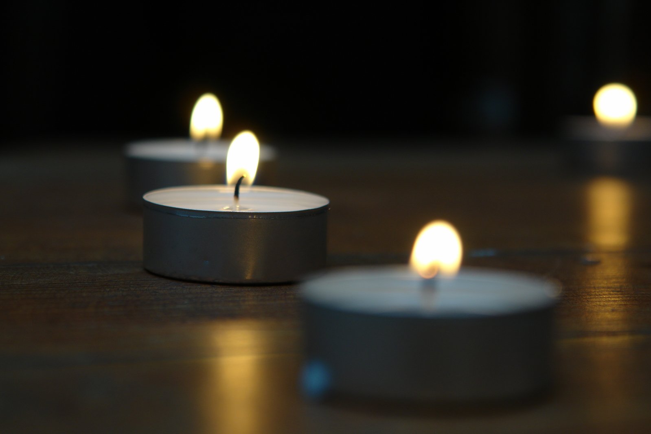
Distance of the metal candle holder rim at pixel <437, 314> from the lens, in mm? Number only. 177
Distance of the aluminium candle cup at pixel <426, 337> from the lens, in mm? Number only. 174
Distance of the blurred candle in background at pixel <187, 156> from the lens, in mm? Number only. 386
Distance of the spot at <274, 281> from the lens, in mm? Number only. 252
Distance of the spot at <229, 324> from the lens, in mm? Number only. 221
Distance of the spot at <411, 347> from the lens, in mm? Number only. 175
